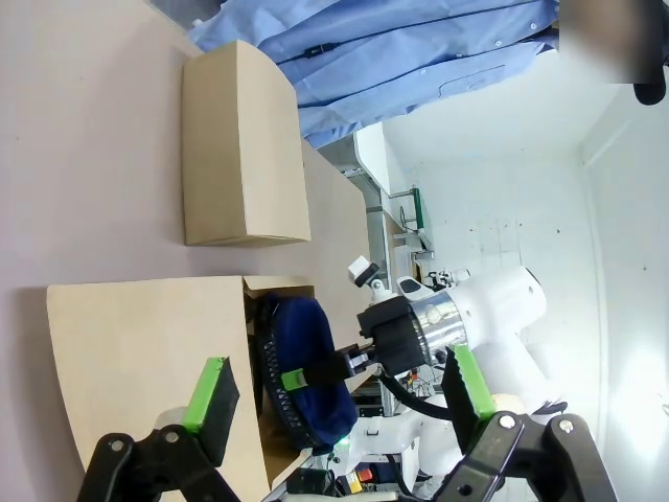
I need to know which is nearer the camera, the smaller closed cardboard box at [240, 146] or the spot at pixel [563, 433].
a: the smaller closed cardboard box at [240, 146]
b: the spot at pixel [563, 433]
b
Is the spot at pixel [376, 255] more than 500 cm from where the picture was taken?
a: Yes
b: No
b
Which lies at the greater depth: the spot at pixel [419, 312] or the spot at pixel [609, 170]?
a: the spot at pixel [609, 170]
b: the spot at pixel [419, 312]
a
